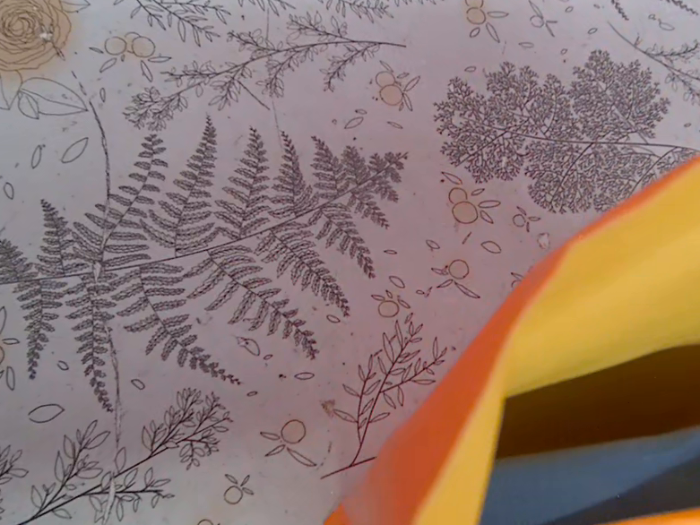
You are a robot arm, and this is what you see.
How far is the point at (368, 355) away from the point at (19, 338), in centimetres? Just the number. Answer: 11.9
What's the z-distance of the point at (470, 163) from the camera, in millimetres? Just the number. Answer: 254
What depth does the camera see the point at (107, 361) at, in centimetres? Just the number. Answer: 22.6
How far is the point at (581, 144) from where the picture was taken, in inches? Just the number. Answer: 10.3
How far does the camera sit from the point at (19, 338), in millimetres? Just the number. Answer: 226
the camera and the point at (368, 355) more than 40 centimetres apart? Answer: No.
